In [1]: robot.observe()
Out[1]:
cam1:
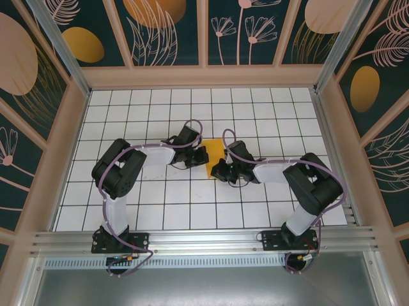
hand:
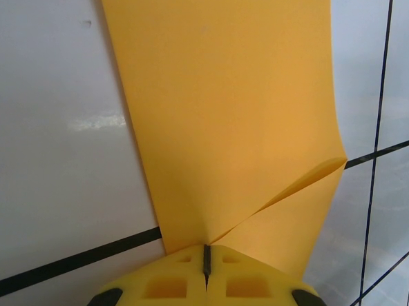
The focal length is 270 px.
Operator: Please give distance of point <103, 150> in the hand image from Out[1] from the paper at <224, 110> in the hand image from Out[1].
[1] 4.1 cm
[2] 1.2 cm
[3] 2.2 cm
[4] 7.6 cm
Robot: 1
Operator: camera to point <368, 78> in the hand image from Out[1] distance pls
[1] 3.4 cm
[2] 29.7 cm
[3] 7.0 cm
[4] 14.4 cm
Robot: 4
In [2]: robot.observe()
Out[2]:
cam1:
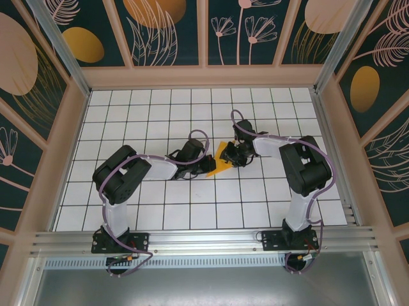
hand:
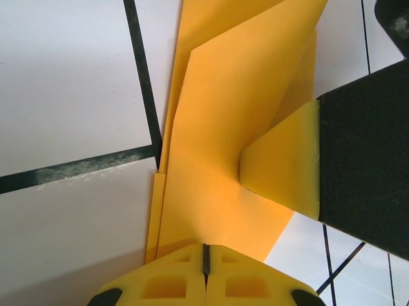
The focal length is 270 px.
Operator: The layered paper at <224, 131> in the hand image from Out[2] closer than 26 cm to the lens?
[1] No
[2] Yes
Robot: 2
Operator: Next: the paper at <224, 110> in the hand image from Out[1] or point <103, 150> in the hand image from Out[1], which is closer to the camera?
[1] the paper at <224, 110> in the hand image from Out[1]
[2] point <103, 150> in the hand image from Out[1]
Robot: 2
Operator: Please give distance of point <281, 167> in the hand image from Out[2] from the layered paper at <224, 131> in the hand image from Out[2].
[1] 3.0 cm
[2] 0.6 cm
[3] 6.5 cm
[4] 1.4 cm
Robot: 1
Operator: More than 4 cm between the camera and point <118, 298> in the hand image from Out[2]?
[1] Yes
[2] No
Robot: 1
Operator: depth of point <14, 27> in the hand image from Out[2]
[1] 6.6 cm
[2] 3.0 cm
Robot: 1
